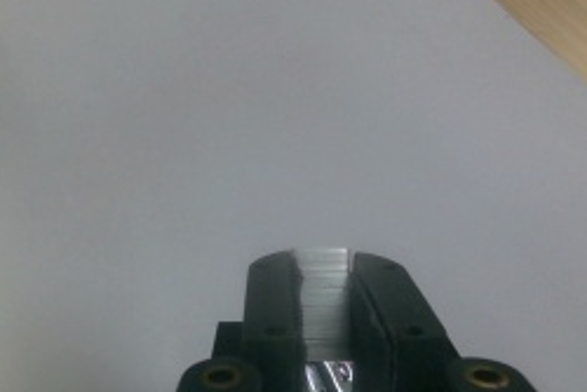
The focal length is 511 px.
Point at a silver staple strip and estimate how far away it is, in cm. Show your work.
Pixel: (320, 292)
Endpoints: (321, 250), (321, 360)
Size in pixels = 360 - 250 = 110 px
True size ≈ 2.3 cm
Depth = focal length · true size / size in pixels = 511 · 2.3 / 110 = 10.7 cm
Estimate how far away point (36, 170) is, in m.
0.224
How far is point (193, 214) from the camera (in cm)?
20.9
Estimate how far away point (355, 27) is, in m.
0.283
